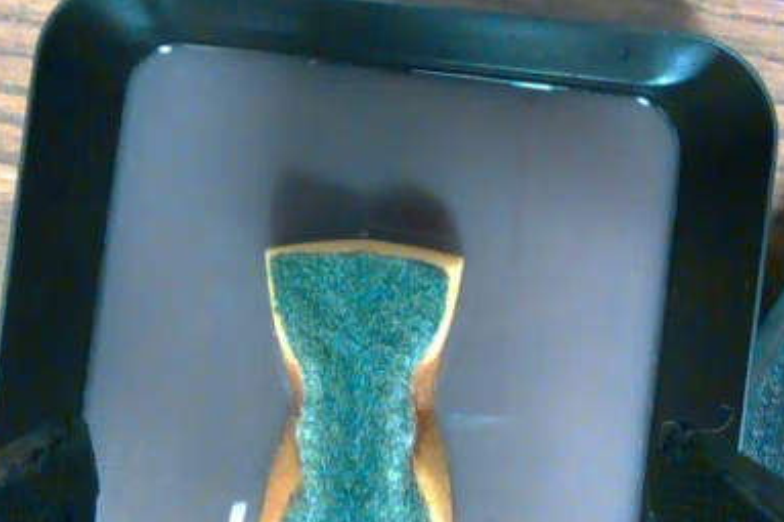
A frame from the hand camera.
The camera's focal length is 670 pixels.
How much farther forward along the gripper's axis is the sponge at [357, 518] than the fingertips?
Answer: Approx. 4.8 cm
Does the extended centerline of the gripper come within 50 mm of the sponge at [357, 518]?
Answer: No
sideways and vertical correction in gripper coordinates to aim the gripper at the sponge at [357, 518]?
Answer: 0.4 cm left; 7.1 cm down
